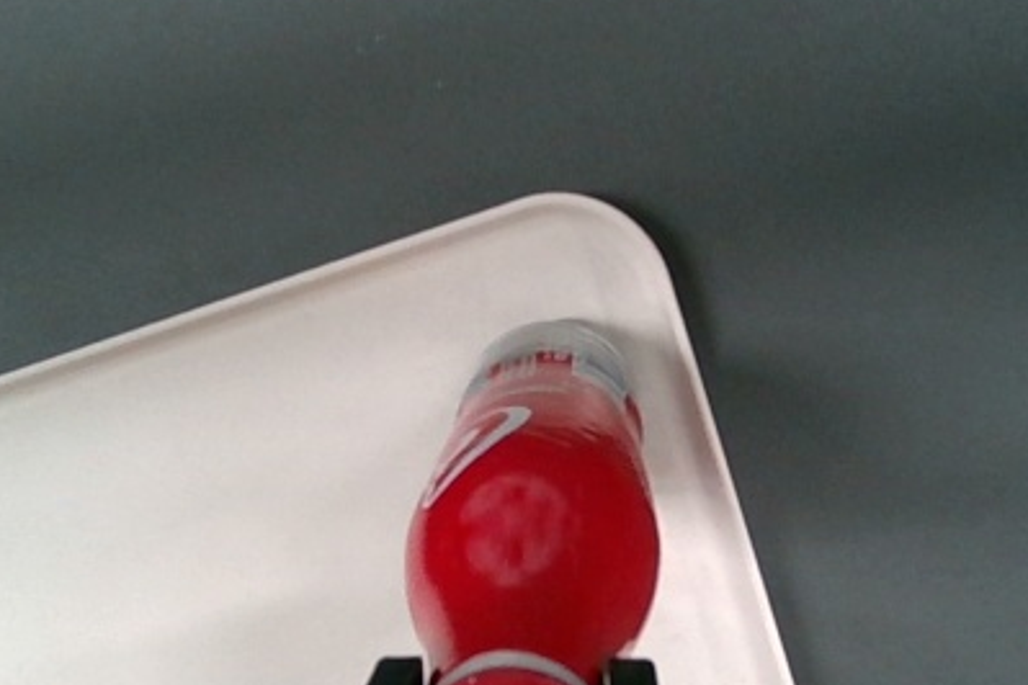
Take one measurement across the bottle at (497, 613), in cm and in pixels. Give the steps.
Actual size ≈ 4.2 cm
Edges: (412, 613), (644, 615)
Apparent size = √((644 − 412)² + (615 − 613)²) = 232 px
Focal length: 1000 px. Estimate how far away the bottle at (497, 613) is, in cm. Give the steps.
Distance from the camera = focal length × actual size ÷ apparent size = 1000 × 4.2 ÷ 232 = 18.1 cm
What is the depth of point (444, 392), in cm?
30.8
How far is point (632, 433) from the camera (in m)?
0.234
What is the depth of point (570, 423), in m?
0.201
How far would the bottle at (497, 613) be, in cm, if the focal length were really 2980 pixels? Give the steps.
Distance from the camera = focal length × actual size ÷ apparent size = 2980 × 4.2 ÷ 232 = 53.9 cm
